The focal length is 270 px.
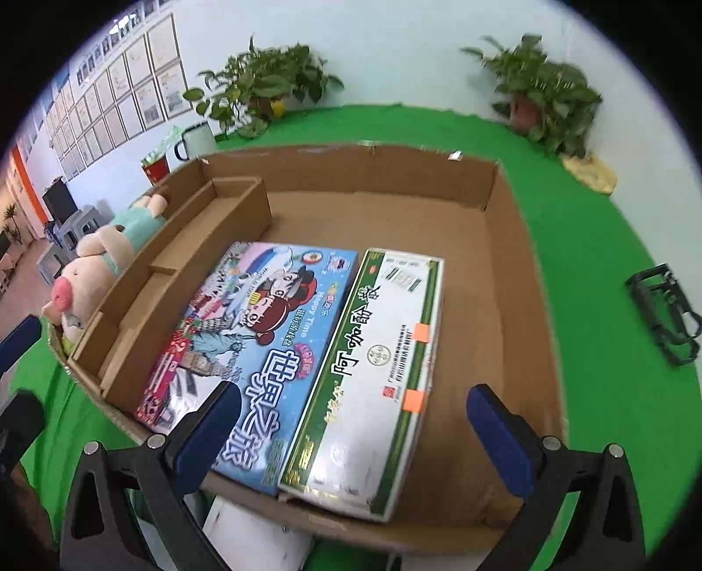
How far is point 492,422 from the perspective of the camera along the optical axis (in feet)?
0.26

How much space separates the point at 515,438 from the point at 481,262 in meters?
0.21

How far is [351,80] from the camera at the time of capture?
2.432ft

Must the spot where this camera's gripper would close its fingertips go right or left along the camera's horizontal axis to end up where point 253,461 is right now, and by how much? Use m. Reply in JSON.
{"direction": "left", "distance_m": 0.055}

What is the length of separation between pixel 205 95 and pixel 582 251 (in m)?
1.08

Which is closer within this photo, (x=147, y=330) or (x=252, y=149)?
(x=147, y=330)

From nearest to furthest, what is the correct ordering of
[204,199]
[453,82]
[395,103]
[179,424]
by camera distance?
[179,424], [204,199], [453,82], [395,103]

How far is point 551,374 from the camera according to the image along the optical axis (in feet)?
0.37

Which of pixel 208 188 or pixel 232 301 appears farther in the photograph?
pixel 208 188

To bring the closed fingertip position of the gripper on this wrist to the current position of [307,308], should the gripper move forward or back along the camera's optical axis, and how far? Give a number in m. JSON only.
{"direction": "forward", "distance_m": 0.050}

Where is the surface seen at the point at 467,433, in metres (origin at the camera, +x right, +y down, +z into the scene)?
(0.074, 0.084, 0.151)

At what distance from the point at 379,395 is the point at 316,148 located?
303mm

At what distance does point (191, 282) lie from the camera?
0.618 ft

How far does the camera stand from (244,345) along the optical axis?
16.5 centimetres

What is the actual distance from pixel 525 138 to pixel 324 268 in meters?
0.83

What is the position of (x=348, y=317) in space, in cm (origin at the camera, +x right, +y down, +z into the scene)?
(-0.4, 0.8, 17.0)

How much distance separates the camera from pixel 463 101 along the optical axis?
70.5 centimetres

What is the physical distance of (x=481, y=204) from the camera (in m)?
0.30

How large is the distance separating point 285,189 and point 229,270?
0.20 m

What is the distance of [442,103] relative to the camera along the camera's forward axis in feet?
2.42

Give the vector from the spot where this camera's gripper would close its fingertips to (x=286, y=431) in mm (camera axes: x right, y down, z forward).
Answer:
(-38, 32, 2)

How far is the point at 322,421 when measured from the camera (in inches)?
5.25

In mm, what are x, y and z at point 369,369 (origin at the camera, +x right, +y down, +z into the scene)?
(8, 36, 148)

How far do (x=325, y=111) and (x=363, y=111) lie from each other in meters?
0.15

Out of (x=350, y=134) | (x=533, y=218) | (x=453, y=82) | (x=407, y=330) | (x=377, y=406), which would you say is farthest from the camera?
(x=453, y=82)

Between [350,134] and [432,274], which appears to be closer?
[432,274]

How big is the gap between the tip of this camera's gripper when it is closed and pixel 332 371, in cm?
2.5
